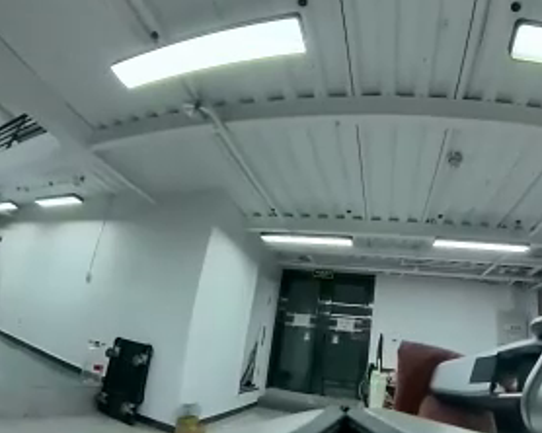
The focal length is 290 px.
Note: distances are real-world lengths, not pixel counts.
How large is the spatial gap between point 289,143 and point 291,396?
13.513 feet

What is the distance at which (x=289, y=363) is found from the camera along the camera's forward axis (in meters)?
4.793

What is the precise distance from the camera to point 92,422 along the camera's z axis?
239.4 centimetres

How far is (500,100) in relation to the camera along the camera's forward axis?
1.650 metres

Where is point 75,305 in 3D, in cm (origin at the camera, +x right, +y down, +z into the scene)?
(-268.1, 108.3, 365.1)

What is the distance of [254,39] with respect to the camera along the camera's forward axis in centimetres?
140.9

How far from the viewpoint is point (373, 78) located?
6.211 feet

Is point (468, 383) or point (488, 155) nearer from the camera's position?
point (468, 383)

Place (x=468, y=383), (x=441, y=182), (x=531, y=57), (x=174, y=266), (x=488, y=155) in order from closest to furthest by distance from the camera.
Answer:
(x=468, y=383) < (x=531, y=57) < (x=488, y=155) < (x=441, y=182) < (x=174, y=266)

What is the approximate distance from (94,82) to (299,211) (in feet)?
8.687

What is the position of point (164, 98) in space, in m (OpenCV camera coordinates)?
(-0.912, -1.001, 2.495)

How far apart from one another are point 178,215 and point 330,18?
284.8cm

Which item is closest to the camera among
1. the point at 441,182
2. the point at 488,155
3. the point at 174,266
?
the point at 488,155

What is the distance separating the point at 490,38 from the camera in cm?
133.6

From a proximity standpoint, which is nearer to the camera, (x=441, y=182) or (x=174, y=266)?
(x=441, y=182)

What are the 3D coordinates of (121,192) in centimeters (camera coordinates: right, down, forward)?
(-214.3, -38.4, 422.5)

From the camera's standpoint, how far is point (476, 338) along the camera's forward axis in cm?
381.5

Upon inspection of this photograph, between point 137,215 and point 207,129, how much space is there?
2095mm

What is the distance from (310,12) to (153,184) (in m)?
2.937

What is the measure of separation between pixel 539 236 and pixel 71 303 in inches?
246.34

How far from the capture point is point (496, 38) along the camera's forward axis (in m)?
1.317

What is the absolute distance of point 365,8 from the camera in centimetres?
148.6

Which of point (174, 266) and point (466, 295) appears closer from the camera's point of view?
point (174, 266)
